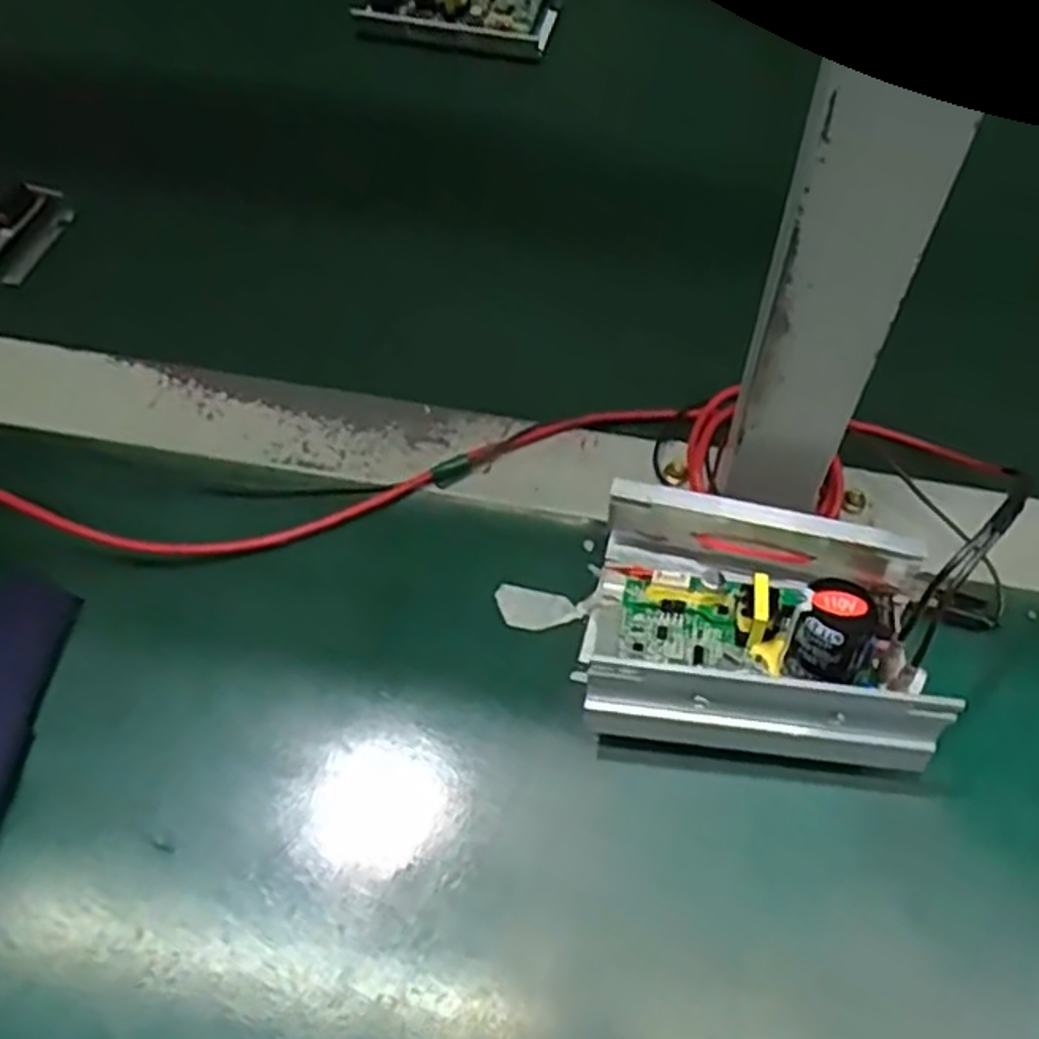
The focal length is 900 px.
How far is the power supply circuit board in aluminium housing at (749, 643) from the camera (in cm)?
36.0
